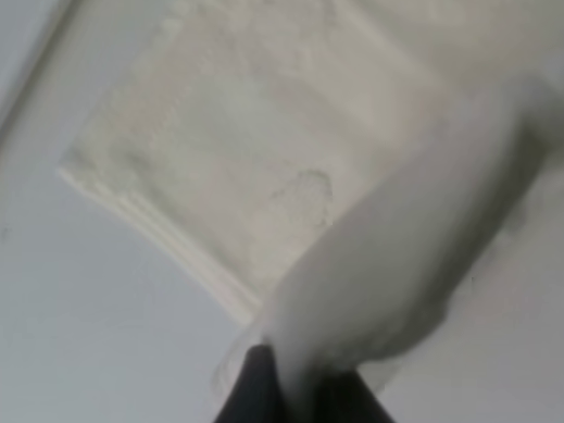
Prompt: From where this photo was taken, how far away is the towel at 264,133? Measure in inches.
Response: 9 in

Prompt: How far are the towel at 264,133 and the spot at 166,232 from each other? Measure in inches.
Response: 2 in

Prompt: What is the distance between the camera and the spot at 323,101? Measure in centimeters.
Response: 21 cm

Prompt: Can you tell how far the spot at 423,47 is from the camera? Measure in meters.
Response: 0.20 m

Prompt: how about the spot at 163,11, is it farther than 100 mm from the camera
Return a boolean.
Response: True

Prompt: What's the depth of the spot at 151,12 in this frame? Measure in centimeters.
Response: 23 cm

